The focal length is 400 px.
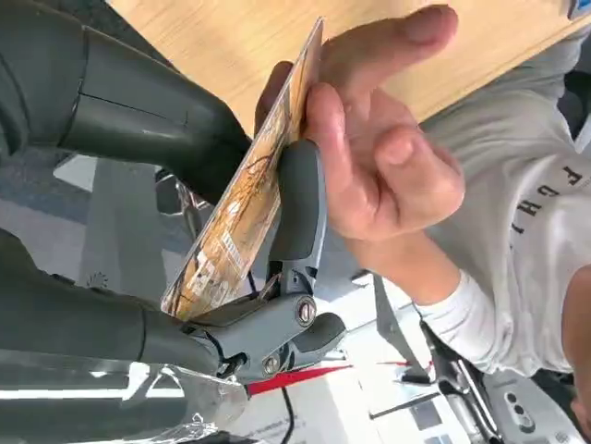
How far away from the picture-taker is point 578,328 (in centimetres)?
60.7

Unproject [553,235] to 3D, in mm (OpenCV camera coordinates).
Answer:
(404, 21, 658)

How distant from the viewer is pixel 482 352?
2.206 feet

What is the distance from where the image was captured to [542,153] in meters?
0.731

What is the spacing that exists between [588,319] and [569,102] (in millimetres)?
521

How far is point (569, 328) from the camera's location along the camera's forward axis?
62.0cm

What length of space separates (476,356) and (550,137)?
1.344 feet

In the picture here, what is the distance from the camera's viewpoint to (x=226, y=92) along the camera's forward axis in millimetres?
383

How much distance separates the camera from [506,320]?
25.83 inches

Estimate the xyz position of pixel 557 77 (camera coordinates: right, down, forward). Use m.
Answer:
(0.485, -0.269, 0.782)

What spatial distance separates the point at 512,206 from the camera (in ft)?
2.286

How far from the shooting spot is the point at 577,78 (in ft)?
2.980

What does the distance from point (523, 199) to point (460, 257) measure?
140mm

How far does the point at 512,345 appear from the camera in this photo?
666mm

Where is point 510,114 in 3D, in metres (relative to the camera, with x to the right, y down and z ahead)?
(0.385, -0.194, 0.751)
